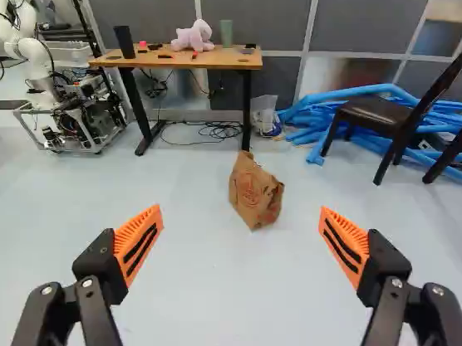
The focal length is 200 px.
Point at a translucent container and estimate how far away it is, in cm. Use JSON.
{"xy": [263, 115], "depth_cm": 173.5}
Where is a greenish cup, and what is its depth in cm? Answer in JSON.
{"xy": [228, 33], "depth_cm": 141.0}
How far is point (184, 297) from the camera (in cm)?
87.3
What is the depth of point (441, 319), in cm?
8.5
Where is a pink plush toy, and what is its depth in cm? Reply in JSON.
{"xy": [194, 35], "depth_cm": 130.5}
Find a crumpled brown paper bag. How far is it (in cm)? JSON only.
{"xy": [255, 191], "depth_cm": 108.5}
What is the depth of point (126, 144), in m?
1.758
